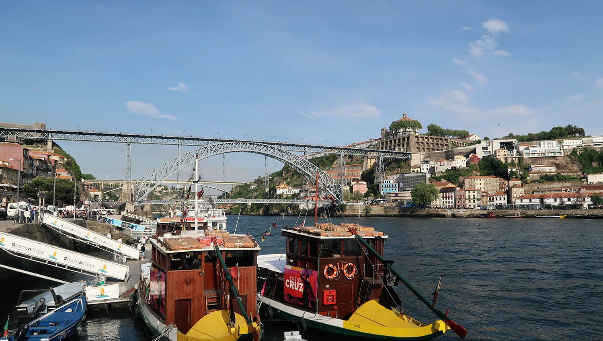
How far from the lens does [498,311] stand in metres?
14.1

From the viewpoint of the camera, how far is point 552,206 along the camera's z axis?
233 feet

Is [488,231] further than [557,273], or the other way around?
[488,231]

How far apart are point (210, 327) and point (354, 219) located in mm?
71659

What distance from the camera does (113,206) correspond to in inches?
2820

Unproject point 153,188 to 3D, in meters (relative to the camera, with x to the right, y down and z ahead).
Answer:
(-25.32, 3.07, 69.62)

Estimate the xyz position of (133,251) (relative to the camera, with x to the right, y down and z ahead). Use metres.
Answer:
(-8.44, 4.07, 20.42)

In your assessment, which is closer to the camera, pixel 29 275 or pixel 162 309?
pixel 162 309

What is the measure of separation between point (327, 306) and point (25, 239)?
1069 centimetres

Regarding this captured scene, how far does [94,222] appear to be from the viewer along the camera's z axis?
1251 inches

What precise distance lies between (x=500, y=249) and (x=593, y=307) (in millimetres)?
14757

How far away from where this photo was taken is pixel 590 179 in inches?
3051

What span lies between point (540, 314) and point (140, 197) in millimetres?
65715

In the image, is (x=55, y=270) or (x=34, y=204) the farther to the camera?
(x=34, y=204)

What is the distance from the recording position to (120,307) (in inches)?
534

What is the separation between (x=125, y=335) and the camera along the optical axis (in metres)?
11.4

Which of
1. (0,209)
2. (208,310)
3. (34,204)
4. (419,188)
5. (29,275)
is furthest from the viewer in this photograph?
(419,188)

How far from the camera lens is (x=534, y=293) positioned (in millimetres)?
16578

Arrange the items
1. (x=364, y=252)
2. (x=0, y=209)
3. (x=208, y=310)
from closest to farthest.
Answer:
(x=208, y=310) → (x=364, y=252) → (x=0, y=209)

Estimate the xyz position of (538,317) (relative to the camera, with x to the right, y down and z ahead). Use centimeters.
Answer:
(789, 487, 1351)

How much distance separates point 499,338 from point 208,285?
839 cm

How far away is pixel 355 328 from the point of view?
408 inches

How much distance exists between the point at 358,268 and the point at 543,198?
7396 cm
